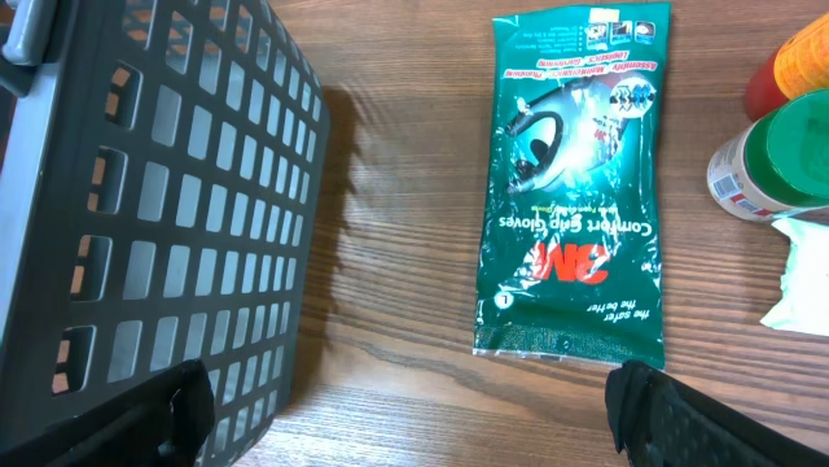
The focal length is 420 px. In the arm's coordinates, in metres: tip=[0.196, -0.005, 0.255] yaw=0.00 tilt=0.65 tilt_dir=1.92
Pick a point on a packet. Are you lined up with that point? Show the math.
Packet: at (571, 257)
Going straight down, the gripper lands at: (492, 321)
Error right in the picture ~ 0.063 m
Error up in the picture ~ 0.051 m
Picture right, in the arm's axes = (cos(yaw), sin(yaw)) = (cos(0.00), sin(0.00)) = (1.000, 0.000)
Picture up, in the arm's axes = (-sin(yaw), cos(yaw)) = (0.000, 1.000)
Move = error right * picture right + error up * picture up = 0.063 * (1.000, 0.000) + 0.051 * (0.000, 1.000) = (0.063, 0.051) m
Target = tip + move = (0.196, -0.005) + (0.063, 0.051) = (0.259, 0.046) m
Length of the move = sqrt(0.063**2 + 0.051**2) = 0.081 m
Lined up (within 0.02 m)? 0.081 >= 0.02, so no
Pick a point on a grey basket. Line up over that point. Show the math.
Grey basket: at (159, 175)
Going straight down, the gripper lands at: (492, 321)
Error right in the picture ~ -0.137 m
Error up in the picture ~ 0.074 m
Picture right, in the arm's axes = (cos(yaw), sin(yaw)) = (cos(0.00), sin(0.00)) = (1.000, 0.000)
Picture up, in the arm's axes = (-sin(yaw), cos(yaw)) = (0.000, 1.000)
Move = error right * picture right + error up * picture up = -0.137 * (1.000, 0.000) + 0.074 * (0.000, 1.000) = (-0.137, 0.074) m
Target = tip + move = (0.196, -0.005) + (-0.137, 0.074) = (0.059, 0.069) m
Length of the move = sqrt((-0.137)**2 + 0.074**2) = 0.156 m
Lined up before moving (within 0.02 m)? 0.156 >= 0.02, so no
